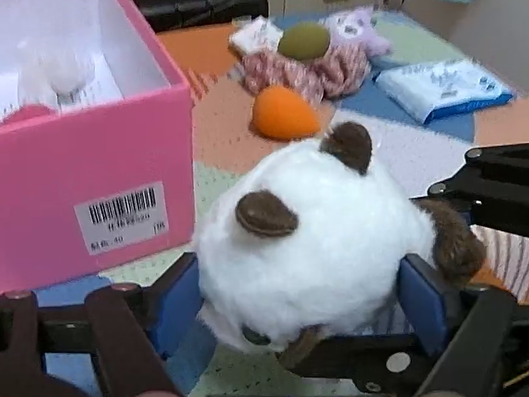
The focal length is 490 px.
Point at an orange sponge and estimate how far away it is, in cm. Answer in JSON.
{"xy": [283, 112], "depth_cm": 36.9}
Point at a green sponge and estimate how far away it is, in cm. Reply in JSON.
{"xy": [304, 40], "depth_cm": 42.0}
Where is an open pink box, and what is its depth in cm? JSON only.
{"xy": [18, 138], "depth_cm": 19.2}
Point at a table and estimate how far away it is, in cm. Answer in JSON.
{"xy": [227, 86], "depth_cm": 44.9}
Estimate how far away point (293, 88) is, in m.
0.402
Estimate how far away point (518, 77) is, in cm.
104.7
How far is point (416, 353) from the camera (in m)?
0.136
